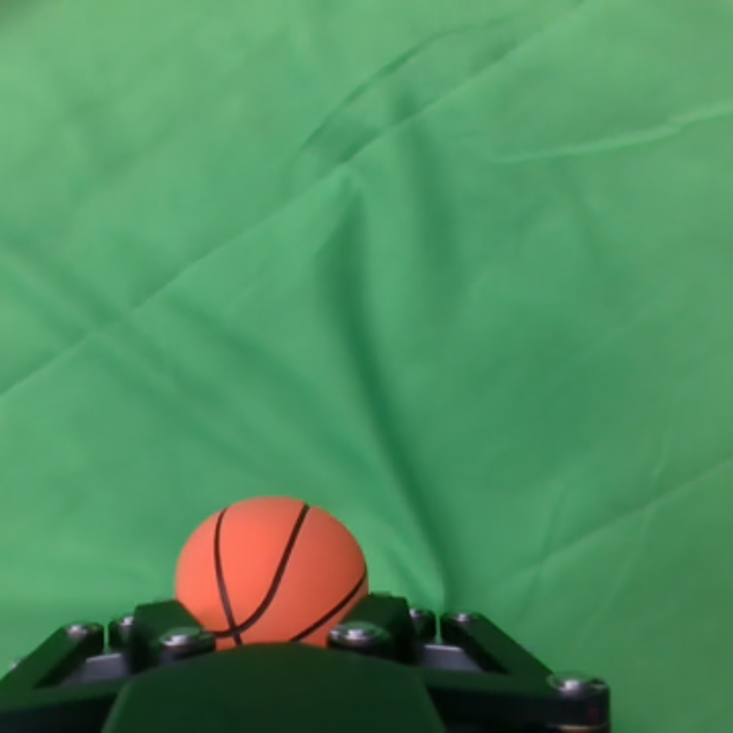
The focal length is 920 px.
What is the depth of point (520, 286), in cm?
35.8
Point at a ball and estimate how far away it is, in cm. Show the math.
Location: (269, 562)
Endpoints: (175, 576), (366, 567)
Apparent size = √((366 − 175)² + (576 − 567)²) = 191 px
True size ≈ 3.4 cm
Distance = focal length × true size / apparent size = 920 × 3.4 / 191 = 16.4 cm
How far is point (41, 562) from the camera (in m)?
0.40
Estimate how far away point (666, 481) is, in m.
0.35
